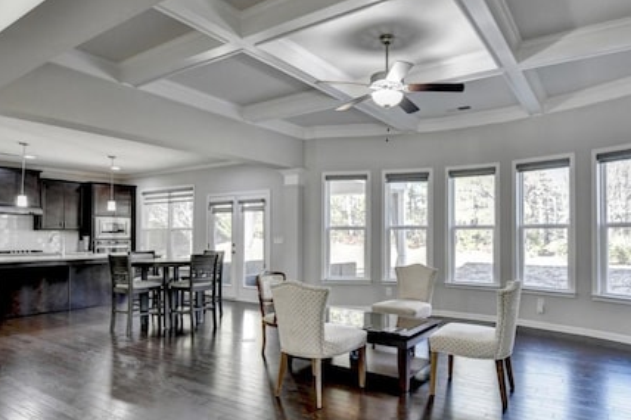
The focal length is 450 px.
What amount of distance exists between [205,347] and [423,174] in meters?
3.84

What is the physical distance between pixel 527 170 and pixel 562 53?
88.2 inches

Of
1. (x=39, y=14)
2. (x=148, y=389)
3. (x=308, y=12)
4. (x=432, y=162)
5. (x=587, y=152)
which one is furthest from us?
(x=432, y=162)

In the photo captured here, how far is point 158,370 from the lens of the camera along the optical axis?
4.23 metres

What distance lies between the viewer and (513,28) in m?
3.66

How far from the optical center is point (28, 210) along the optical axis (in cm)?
924

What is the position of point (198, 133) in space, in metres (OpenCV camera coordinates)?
(-1.39, -0.92, 5.58)

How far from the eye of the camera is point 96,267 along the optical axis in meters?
8.06

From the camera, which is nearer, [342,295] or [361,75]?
[361,75]

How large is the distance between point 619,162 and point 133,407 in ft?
18.0

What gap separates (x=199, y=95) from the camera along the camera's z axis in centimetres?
544

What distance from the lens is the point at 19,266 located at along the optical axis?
6990 millimetres

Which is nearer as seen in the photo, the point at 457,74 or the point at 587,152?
the point at 457,74

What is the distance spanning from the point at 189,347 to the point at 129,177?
22.8 ft

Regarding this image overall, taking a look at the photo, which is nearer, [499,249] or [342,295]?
[499,249]

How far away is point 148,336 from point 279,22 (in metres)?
4.18

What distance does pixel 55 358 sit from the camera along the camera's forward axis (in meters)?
4.69

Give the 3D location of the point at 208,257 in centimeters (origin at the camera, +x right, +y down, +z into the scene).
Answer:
(-151, 69, 654)

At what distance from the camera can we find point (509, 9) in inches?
133

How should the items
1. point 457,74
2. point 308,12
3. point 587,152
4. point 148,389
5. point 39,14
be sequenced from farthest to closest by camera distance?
1. point 587,152
2. point 457,74
3. point 148,389
4. point 308,12
5. point 39,14

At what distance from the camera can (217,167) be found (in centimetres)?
912

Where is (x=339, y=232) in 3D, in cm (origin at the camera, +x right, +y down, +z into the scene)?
(41, 36, 710)

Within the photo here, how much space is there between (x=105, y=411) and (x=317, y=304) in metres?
1.69
